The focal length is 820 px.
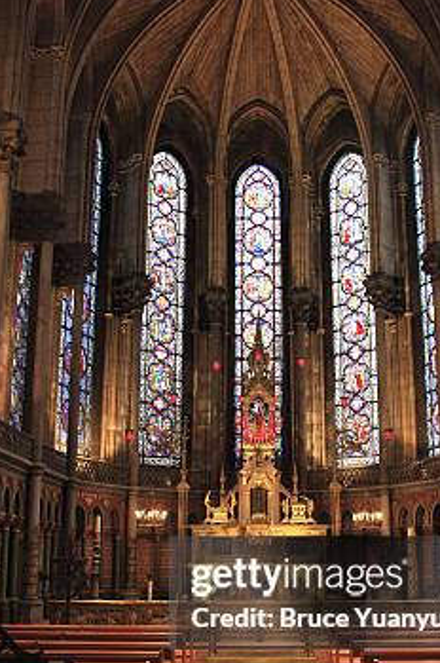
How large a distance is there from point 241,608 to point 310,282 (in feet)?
59.5

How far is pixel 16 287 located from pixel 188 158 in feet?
52.6

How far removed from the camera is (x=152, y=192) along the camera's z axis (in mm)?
37309

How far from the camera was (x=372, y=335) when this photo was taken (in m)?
35.0

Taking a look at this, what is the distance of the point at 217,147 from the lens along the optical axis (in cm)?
3789

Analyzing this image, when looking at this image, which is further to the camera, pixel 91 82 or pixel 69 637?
pixel 91 82

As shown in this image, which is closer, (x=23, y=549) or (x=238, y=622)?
(x=238, y=622)

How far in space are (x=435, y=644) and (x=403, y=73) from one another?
23285 mm

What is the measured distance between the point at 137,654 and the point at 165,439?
23.6m

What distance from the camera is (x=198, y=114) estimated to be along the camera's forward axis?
38.3 meters

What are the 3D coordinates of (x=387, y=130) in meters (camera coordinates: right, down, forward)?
(7.19, -8.55, 35.56)

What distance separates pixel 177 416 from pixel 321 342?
704cm

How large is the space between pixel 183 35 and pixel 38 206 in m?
14.5

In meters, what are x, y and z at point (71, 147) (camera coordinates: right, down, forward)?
(-5.35, -6.59, 30.52)

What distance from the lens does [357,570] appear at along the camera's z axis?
16899 mm

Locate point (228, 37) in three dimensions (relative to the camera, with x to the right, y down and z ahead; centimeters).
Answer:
(40, -1267, 3672)

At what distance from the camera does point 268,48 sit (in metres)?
37.4

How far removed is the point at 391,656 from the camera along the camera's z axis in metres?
10.2

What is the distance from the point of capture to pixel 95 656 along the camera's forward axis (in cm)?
1049

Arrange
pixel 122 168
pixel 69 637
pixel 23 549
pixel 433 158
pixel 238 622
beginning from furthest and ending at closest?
pixel 122 168, pixel 433 158, pixel 23 549, pixel 238 622, pixel 69 637

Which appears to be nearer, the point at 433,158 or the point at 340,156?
the point at 433,158

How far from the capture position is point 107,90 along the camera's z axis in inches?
1238

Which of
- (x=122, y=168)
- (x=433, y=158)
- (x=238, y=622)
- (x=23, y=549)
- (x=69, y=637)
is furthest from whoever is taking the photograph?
(x=122, y=168)
